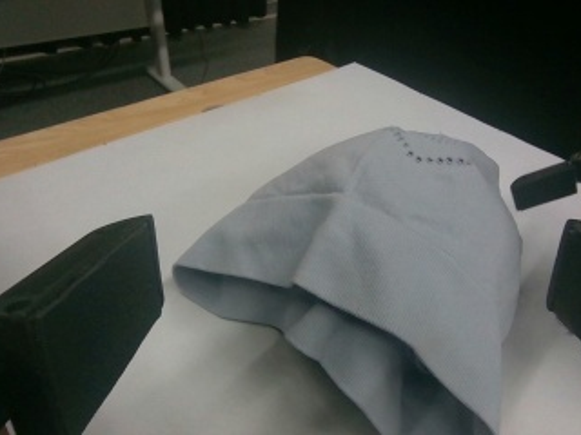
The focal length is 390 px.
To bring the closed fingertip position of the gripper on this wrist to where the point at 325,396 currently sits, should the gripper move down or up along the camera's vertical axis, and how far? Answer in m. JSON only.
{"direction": "down", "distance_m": 0.103}

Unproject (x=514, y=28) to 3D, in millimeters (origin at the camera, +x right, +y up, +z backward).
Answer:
(433, 366, -727)

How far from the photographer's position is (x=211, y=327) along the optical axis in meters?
0.267

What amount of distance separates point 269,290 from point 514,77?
747 millimetres

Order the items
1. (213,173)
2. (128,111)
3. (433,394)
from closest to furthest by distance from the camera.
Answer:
1. (433,394)
2. (213,173)
3. (128,111)

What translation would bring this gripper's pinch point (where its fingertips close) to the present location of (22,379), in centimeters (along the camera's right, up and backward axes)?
(-5.8, -1.7, 5.1)

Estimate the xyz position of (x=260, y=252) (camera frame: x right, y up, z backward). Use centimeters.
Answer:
(-1.6, -2.0, -22.3)

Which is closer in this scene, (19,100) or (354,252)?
(354,252)

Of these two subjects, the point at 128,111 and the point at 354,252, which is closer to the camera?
the point at 354,252

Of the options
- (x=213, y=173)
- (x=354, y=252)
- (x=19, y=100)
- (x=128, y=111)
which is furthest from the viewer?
(x=19, y=100)

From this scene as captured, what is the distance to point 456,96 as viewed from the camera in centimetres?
87.8

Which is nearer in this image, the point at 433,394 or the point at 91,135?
the point at 433,394

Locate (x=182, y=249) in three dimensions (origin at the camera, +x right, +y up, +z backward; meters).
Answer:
(-0.084, -0.025, -0.316)

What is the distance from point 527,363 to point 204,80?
6.271 ft

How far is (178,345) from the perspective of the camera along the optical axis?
10.11 inches

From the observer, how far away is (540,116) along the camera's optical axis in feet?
2.404

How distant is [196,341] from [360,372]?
119mm

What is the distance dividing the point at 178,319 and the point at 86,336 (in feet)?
0.692

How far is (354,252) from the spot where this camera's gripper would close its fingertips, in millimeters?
67

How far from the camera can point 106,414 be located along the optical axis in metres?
0.224

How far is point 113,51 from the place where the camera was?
2044mm

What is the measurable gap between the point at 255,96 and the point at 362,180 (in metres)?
0.353

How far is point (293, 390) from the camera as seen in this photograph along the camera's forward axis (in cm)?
24.0

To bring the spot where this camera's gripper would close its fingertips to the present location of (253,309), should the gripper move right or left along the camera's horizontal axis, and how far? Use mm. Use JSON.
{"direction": "left", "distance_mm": 43}

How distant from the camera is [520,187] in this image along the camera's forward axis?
10.28 inches

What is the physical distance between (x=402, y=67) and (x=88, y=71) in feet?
5.004

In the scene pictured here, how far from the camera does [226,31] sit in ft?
7.925
